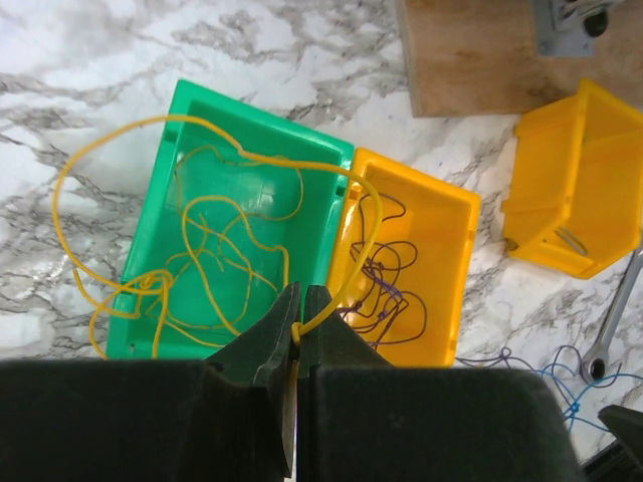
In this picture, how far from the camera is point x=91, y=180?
10.9 inches
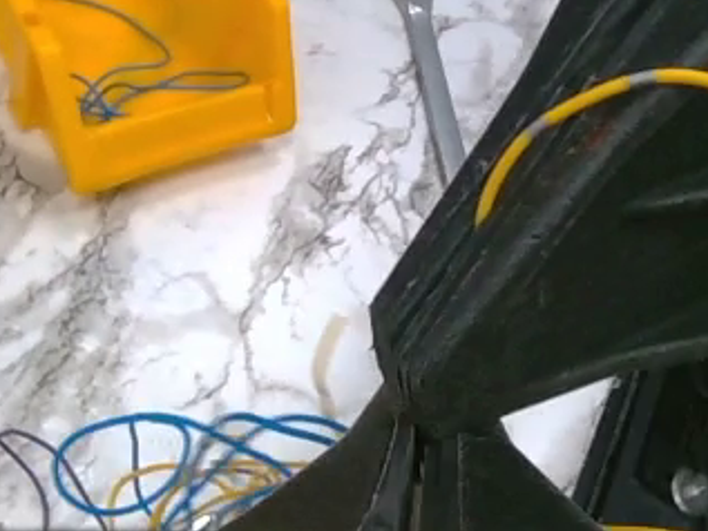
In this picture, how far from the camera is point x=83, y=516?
14.8 inches
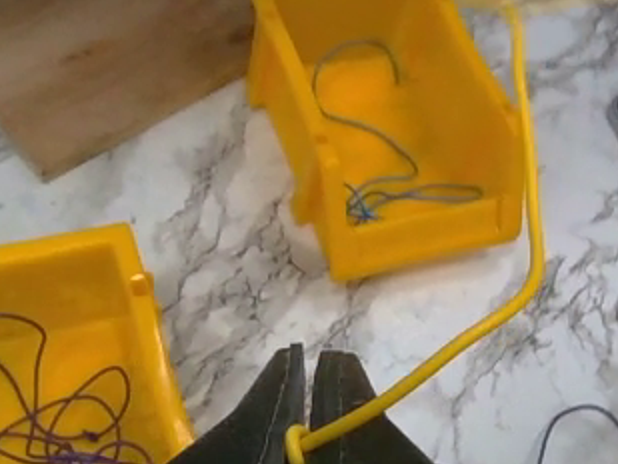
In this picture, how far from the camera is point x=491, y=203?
17.5 inches
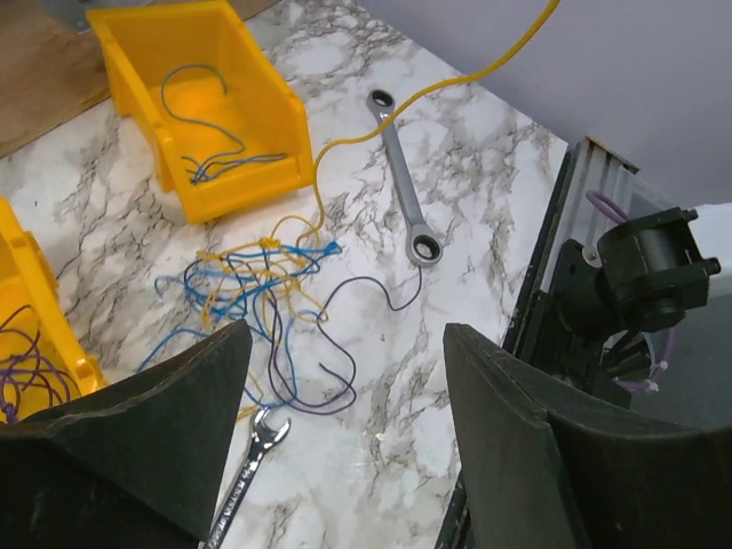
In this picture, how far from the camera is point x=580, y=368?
17.3 inches
